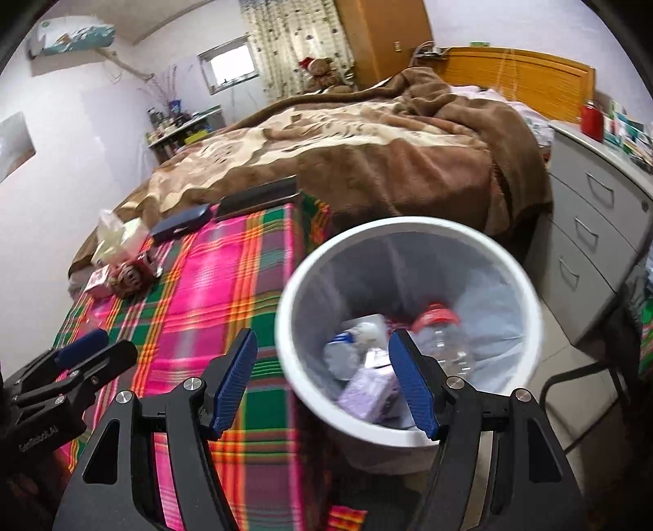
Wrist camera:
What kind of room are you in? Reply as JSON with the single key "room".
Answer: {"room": "bedroom"}
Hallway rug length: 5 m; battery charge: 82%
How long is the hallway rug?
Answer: The hallway rug is 5 m long.
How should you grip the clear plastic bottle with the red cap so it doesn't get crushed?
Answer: Gently, with light pressure.
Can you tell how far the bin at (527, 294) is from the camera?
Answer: approximately 16.7 centimeters
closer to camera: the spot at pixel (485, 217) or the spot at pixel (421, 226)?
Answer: the spot at pixel (421, 226)
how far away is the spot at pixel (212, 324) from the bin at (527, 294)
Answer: approximately 30.9 centimeters
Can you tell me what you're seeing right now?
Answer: I'm looking at a bedroom with a brown blanket on a bed, a grey chest of drawers, a plaid-covered surface holding small items, and an open round bin with rubbish in it, with black and blue gripper jaws in the foreground.
